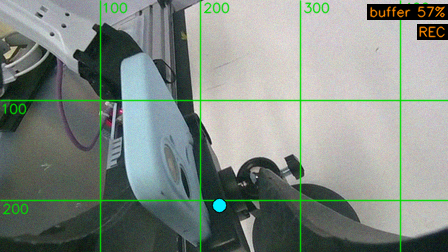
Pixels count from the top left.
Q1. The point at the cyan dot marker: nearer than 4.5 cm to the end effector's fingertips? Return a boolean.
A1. True

